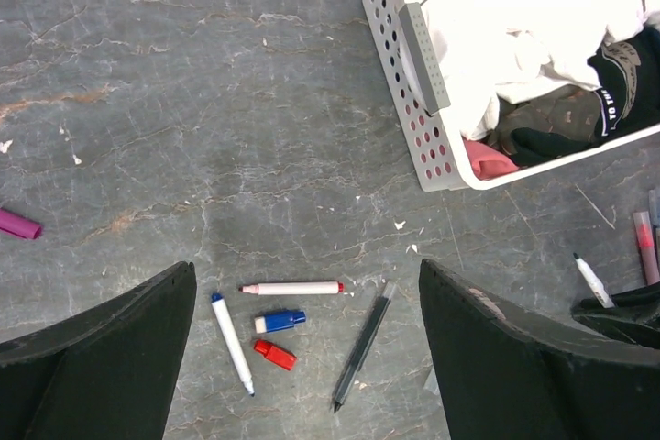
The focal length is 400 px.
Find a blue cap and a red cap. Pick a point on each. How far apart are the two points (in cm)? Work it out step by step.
Blue cap: at (280, 321), depth: about 31.3 cm
Red cap: at (275, 355), depth: about 31.0 cm
Gap in the image plane: about 2.6 cm
Depth gap = 31.3 - 31.0 = 0.3 cm
Total distance = sqrt(gap in the image plane^2 + depth gap^2) = sqrt(2.6^2 + 0.3^2) = 2.6 cm
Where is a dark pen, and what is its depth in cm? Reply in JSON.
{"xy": [363, 346], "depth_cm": 33.6}
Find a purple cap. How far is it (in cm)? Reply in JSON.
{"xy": [6, 220], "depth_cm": 27.3}
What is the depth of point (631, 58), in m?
0.346
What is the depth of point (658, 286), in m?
0.327
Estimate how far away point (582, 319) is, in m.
0.390
